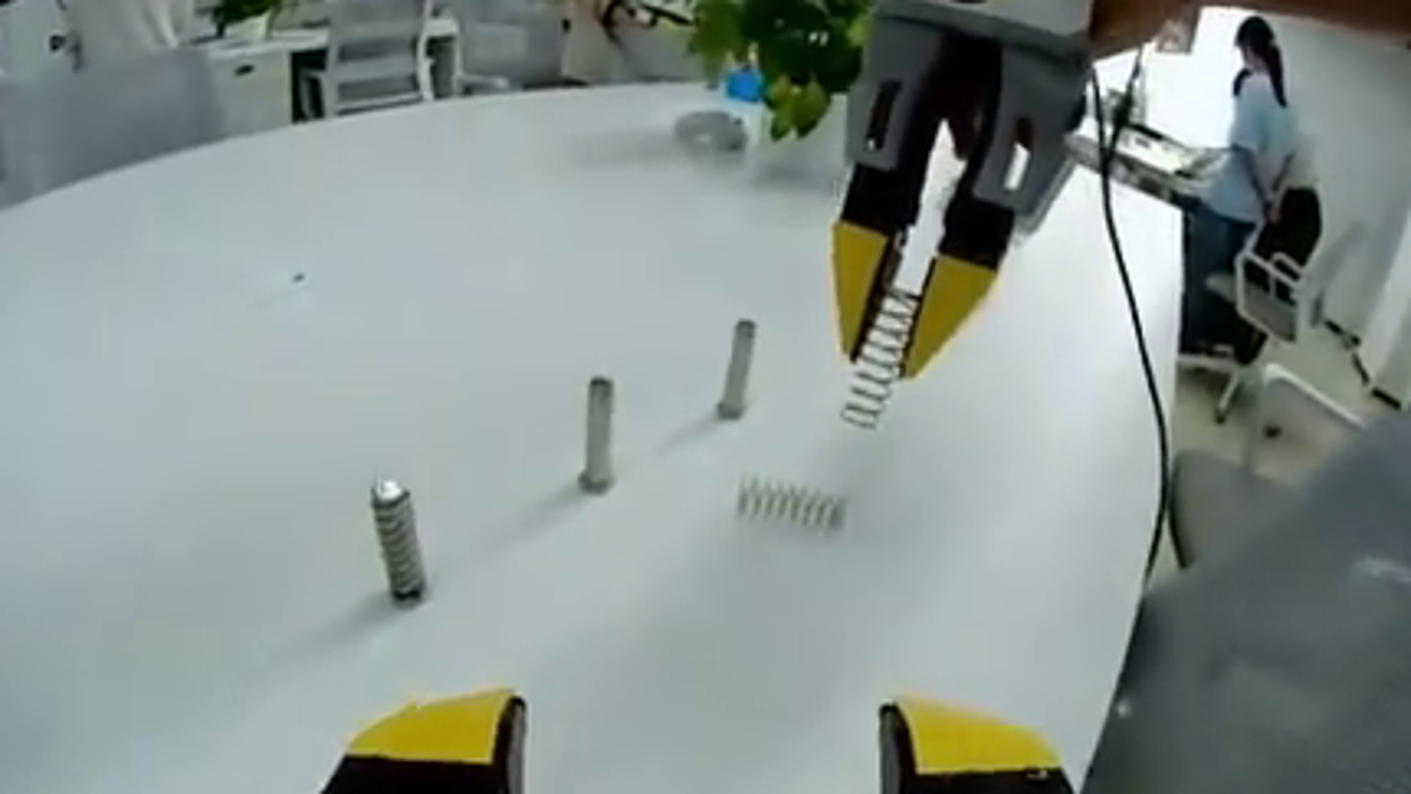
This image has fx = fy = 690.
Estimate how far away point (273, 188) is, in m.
0.646
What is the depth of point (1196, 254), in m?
2.395
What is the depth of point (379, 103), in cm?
259.5
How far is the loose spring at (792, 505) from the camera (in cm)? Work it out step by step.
Real size ≈ 5.4 cm
Edges: (738, 494), (844, 516)
Size in pixels = √((844 - 738)² + (516 - 494)²) = 108 px
Distance = focal length · real size / size in pixels = 690 · 5.4 / 108 = 34.5 cm
